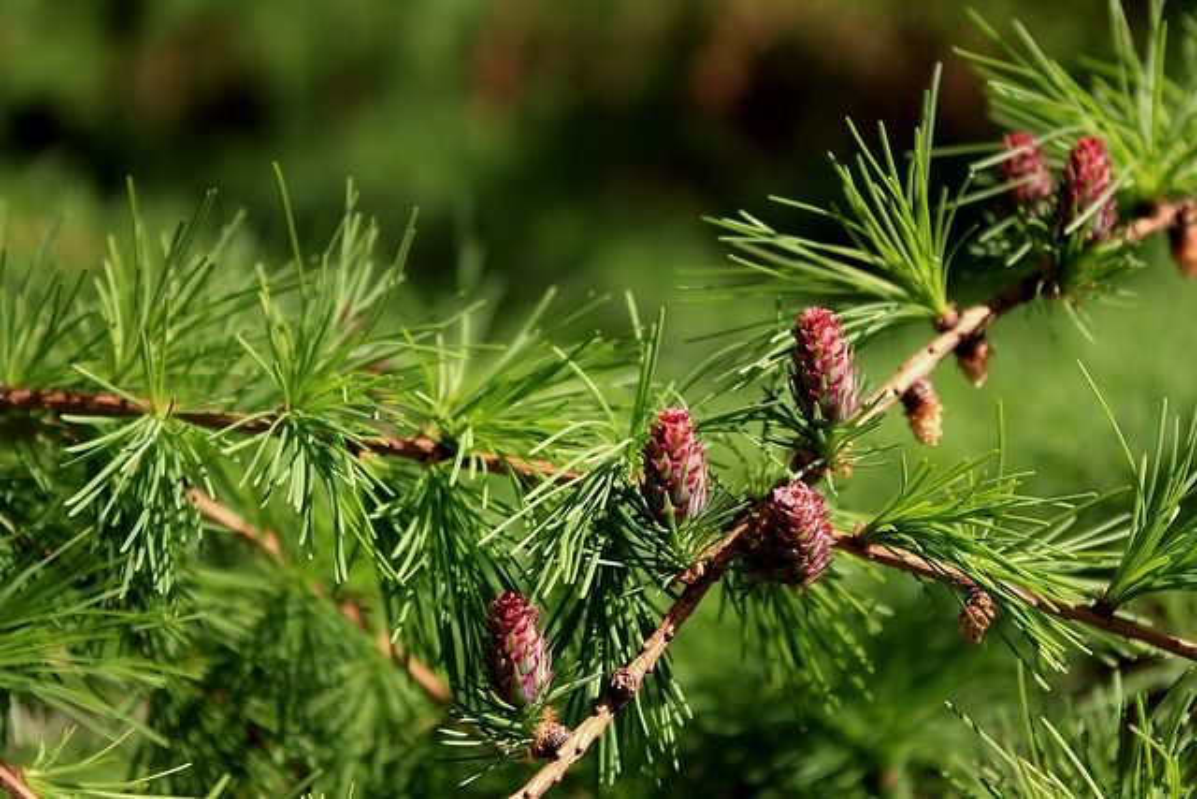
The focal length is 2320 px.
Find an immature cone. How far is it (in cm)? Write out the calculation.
Pixel: (517, 650)
Endpoints: (507, 592), (526, 704)
Span in pixels = √((526 − 507)² + (704 − 592)²) = 114 px
True span ≈ 1.8 cm
Distance from the camera = focal length × true span ÷ span in pixels = 2320 × 1.8 ÷ 114 = 36.6 cm
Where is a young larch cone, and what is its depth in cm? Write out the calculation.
Pixel: (823, 367)
Endpoints: (814, 309), (831, 423)
Span in pixels = √((831 − 814)² + (423 − 309)²) = 115 px
True span ≈ 1.9 cm
Distance from the camera = focal length × true span ÷ span in pixels = 2320 × 1.9 ÷ 115 = 38.3 cm
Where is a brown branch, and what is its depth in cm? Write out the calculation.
Pixel: (345, 607)
Endpoints: (187, 489), (451, 698)
Span in pixels = √((451 − 187)² + (698 − 489)²) = 337 px
True span ≈ 6.9 cm
Distance from the camera = focal length × true span ÷ span in pixels = 2320 × 6.9 ÷ 337 = 47.5 cm
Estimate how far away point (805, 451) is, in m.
0.396
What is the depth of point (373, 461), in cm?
41.7
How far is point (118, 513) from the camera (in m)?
0.407
